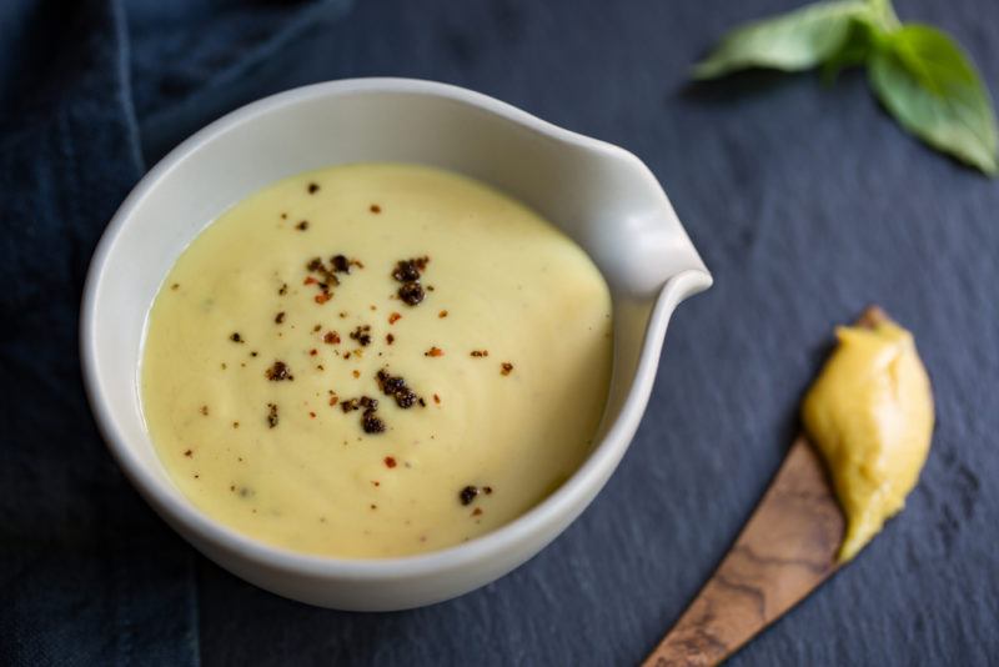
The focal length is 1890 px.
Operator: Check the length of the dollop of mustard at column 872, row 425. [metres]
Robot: about 0.057 m
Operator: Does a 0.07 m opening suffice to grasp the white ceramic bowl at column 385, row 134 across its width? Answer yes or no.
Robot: no
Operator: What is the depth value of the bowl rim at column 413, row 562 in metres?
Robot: about 0.359 m
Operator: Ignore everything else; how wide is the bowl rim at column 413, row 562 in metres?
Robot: about 0.112 m
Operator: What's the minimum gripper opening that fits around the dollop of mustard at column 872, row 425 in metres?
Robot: about 0.030 m
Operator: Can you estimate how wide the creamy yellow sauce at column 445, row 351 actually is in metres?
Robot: about 0.098 m
